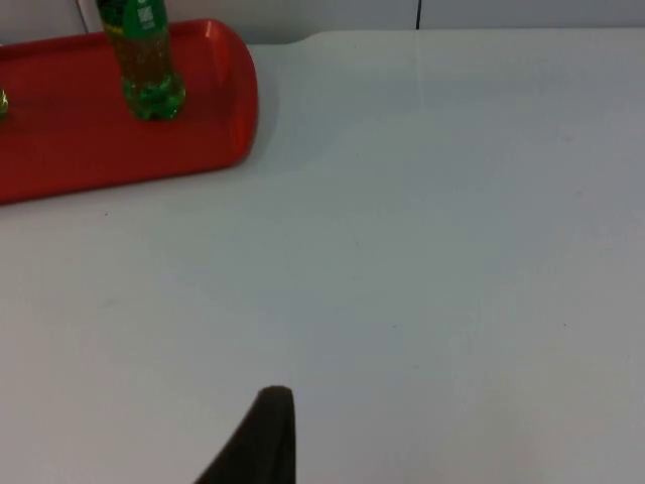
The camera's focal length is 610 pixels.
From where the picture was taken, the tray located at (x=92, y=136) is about 24.0 inches away.
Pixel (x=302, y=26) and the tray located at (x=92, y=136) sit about 11.2 inches from each other.
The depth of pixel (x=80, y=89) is 26.0 inches.
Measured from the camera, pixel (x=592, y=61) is 26.5 inches away.
